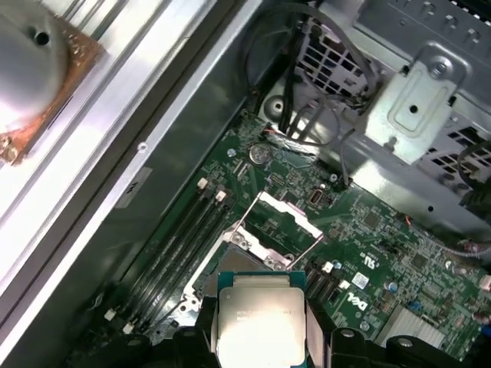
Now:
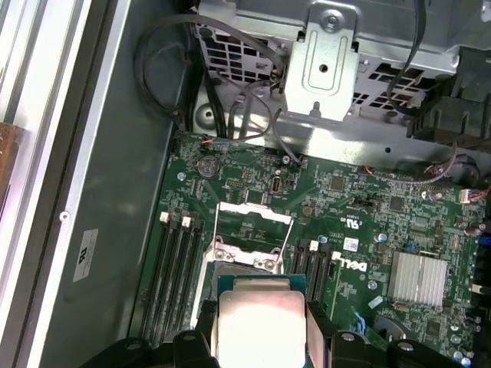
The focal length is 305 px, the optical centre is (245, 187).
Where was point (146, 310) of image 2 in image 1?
[150, 259]
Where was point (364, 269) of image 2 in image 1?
[362, 308]
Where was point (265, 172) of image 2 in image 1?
[309, 181]
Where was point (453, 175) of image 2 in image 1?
[484, 259]
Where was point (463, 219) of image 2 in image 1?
[476, 303]
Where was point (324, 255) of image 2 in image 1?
[332, 280]
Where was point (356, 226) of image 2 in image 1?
[372, 266]
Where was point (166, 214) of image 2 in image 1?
[205, 181]
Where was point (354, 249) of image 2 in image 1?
[361, 286]
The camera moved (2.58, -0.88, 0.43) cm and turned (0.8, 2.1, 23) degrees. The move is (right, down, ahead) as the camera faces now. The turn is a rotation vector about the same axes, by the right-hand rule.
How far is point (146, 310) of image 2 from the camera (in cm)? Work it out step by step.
Match in image 1: (150, 259)
Lens distortion: small
Without the rotation = (150, 259) rotated by (-0.8, -2.1, -23) degrees = (175, 298)
Disparity in x = 175 − 146 = 29 px
Pixels from centre = 175 − 245 = -70 px
Depth = (focal length × move right − pixels from centre × move ahead) / disparity = (305 × 2.58 − (-70) × 0.43) / 29 = (786.9 − (-30.1)) / 29 = 817 / 29 = 28.2 cm
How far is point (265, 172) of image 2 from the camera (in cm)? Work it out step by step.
Match in image 1: (309, 181)
Lens distortion: small
Without the rotation = (309, 181) rotated by (-0.8, -2.1, -23) degrees = (291, 163)
Disparity in x = 291 − 265 = 26 px
Pixels from centre = 291 − 245 = 46 px
Depth = (focal length × move right − pixels from centre × move ahead) / disparity = (305 × 2.58 − 46 × 0.43) / 26 = (786.9 − 19.78) / 26 = 767.12 / 26 = 29.5 cm
